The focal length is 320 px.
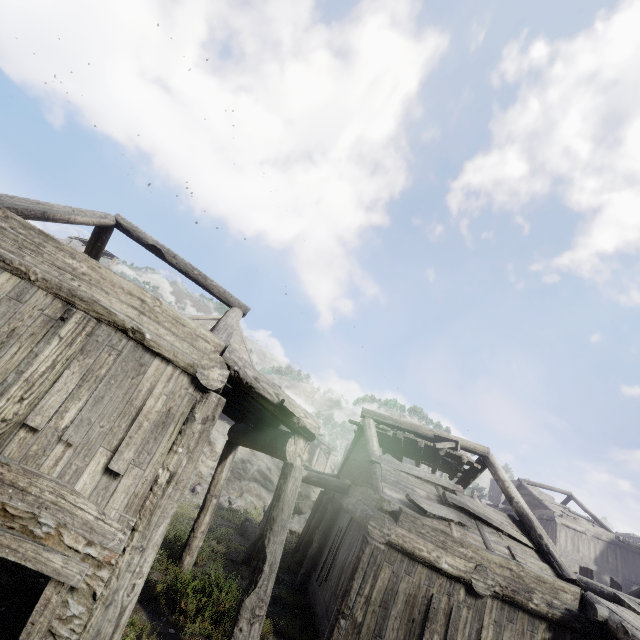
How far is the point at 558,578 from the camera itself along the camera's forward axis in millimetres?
7582

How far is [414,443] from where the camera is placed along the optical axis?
40.9 feet

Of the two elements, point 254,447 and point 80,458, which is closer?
point 80,458

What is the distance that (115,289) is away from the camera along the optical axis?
5293mm

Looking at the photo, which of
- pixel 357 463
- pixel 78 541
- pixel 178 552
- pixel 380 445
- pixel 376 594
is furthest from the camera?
pixel 380 445

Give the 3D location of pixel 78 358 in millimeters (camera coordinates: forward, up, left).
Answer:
(4746, -571, 3582)

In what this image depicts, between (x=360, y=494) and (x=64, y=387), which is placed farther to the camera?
(x=360, y=494)

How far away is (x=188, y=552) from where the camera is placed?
848 cm

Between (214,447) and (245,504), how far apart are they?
13.6ft

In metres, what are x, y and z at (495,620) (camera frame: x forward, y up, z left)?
(7.00, -6.57, -3.84)

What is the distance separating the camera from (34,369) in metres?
4.38

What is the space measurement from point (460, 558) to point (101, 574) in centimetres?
723

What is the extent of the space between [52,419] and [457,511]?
30.5 ft

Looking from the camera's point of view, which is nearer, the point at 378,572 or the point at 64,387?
the point at 64,387

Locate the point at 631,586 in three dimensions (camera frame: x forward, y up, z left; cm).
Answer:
(2541, -2116, -2473)

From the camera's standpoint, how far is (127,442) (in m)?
4.70

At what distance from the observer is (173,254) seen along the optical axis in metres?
10.4

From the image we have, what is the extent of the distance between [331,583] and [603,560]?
31.8m

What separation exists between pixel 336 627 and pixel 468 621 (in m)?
2.94

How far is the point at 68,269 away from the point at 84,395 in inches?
78.4

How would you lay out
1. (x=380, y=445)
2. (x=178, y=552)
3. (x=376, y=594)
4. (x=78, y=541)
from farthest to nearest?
(x=380, y=445)
(x=178, y=552)
(x=376, y=594)
(x=78, y=541)

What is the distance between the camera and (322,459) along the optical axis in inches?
1465

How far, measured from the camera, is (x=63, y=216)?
291 inches
